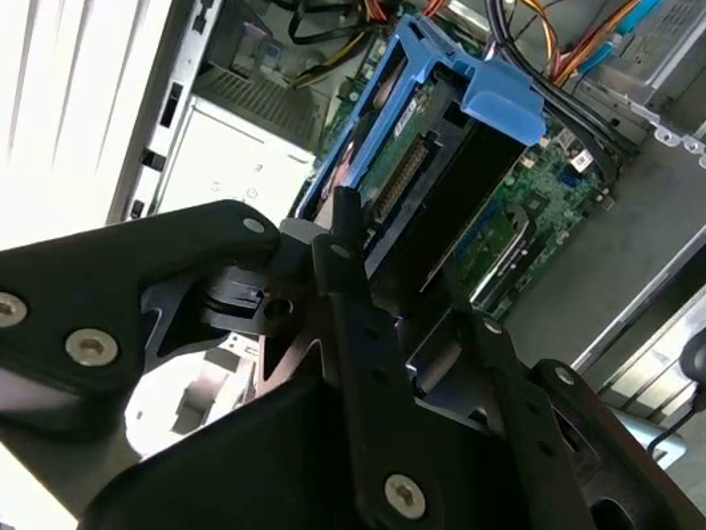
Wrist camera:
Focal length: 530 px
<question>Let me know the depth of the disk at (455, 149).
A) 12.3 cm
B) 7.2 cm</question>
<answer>A</answer>
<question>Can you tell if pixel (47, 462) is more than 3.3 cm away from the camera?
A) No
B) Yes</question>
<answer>B</answer>
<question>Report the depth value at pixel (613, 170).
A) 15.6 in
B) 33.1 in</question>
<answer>A</answer>
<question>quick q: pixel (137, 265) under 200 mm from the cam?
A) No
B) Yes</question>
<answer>B</answer>
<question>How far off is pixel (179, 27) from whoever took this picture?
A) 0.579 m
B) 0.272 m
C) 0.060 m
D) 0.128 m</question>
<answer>B</answer>
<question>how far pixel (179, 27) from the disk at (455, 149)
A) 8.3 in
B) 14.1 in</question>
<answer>A</answer>
